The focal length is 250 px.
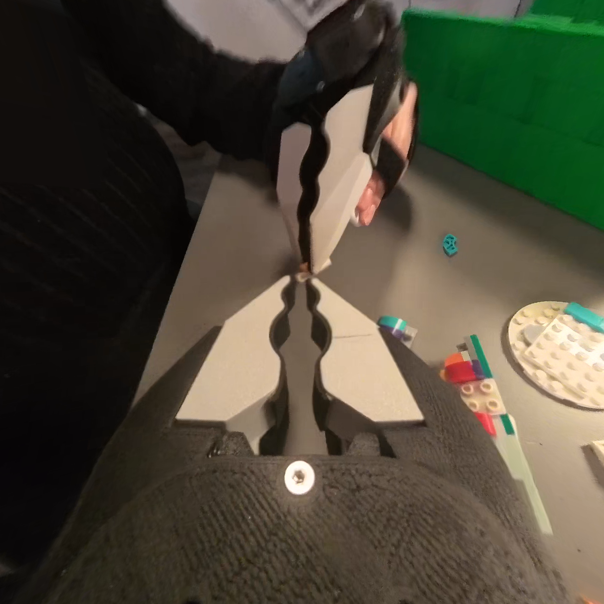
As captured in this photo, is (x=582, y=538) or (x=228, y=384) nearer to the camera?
(x=228, y=384)

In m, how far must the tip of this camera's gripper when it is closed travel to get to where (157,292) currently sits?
0.143

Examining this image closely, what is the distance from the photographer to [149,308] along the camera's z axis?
0.213 metres

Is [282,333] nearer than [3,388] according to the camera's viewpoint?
Yes

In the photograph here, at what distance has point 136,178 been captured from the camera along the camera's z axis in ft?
0.681

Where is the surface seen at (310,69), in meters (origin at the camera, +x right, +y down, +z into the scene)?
(0.005, -0.147, 0.160)

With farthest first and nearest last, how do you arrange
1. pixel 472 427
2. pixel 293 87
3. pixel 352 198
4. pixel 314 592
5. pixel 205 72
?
pixel 205 72
pixel 293 87
pixel 352 198
pixel 472 427
pixel 314 592

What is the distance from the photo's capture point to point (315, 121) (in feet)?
0.542

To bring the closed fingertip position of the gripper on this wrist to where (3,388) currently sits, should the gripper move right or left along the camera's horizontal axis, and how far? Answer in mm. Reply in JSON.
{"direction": "left", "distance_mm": 163}

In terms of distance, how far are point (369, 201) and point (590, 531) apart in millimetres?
191

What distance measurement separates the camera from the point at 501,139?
21.1cm

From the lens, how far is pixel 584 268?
17.5cm

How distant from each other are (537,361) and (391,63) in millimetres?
179

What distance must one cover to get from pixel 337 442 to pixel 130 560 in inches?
4.67

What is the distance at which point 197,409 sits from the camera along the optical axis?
0.067m

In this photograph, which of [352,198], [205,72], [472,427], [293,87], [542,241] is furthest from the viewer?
[205,72]

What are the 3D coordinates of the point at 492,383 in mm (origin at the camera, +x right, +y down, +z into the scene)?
(91, 39, 122)

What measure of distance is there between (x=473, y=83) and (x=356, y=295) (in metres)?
0.198

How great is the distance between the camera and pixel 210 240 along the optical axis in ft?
0.833

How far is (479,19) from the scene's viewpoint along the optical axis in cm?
18.0

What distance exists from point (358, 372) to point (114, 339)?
0.625 feet

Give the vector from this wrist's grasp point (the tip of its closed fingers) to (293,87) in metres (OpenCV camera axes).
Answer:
(-0.005, -0.128, 0.013)

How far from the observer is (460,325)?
168 mm

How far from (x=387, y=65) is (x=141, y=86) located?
275mm

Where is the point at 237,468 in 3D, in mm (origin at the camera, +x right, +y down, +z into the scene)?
(-13, 34, 52)

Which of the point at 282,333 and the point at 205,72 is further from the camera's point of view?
the point at 205,72

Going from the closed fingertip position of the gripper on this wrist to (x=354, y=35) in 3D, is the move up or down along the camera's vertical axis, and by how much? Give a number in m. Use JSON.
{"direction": "up", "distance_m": 0.137}
